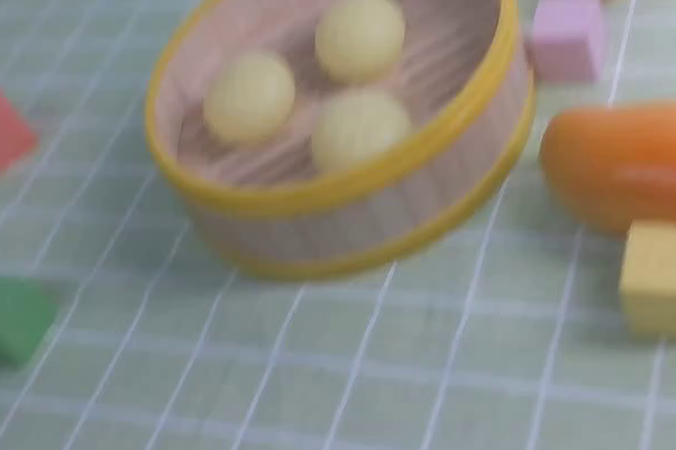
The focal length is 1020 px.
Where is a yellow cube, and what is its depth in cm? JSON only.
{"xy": [666, 279], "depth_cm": 41.8}
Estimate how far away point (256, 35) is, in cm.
61.3
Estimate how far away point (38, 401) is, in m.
0.53
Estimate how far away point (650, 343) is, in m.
0.44
